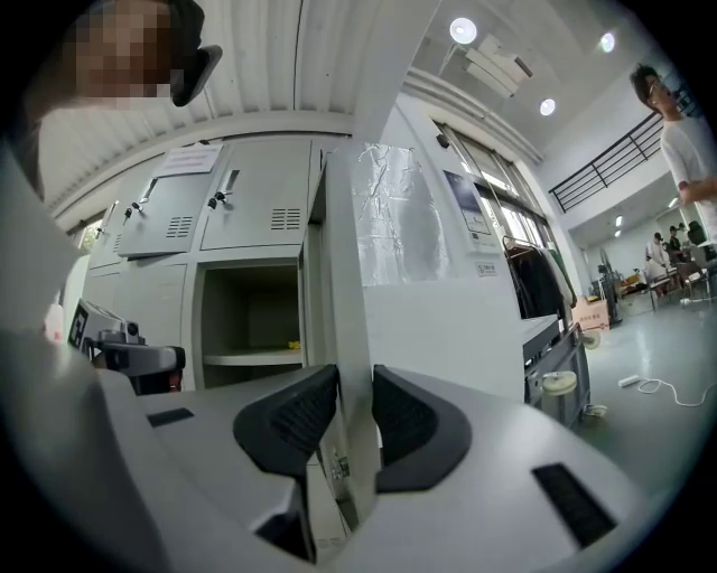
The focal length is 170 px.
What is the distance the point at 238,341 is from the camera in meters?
0.46

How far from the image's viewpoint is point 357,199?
0.46 metres

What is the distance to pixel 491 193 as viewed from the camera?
1995mm

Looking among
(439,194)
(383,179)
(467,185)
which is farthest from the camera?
(467,185)

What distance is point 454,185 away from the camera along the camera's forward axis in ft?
4.20

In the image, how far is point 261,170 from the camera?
393mm

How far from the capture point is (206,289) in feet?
1.02

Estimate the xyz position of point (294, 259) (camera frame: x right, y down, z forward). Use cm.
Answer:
(-14.0, -5.5, 35.6)

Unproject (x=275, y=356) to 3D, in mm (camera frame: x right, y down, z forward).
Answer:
(-188, 165, 345)

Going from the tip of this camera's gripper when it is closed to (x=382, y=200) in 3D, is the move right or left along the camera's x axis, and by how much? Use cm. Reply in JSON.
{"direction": "right", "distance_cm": 8.3}

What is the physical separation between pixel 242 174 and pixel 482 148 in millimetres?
4838

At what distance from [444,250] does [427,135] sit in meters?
1.87

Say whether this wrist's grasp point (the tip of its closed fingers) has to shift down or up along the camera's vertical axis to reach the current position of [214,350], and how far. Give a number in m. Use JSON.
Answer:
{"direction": "down", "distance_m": 0.109}

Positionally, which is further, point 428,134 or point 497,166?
point 497,166

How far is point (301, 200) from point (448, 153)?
1978mm

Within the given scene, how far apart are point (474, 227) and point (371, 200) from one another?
115.5 centimetres

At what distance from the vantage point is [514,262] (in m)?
1.19

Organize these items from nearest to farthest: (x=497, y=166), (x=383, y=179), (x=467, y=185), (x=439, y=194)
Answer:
(x=383, y=179)
(x=439, y=194)
(x=467, y=185)
(x=497, y=166)

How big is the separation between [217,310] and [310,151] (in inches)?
21.41

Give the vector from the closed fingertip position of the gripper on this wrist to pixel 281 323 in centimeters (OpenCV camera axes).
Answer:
(-27.9, 9.7, 48.7)

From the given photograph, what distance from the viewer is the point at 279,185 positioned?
39.3 cm

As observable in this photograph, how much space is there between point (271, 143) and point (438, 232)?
654mm

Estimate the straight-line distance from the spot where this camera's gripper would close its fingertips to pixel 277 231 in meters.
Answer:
0.36

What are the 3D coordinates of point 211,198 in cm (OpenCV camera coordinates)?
(-35.5, -20.7, 30.6)

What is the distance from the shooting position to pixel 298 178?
0.41 metres

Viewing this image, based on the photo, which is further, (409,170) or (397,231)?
(409,170)
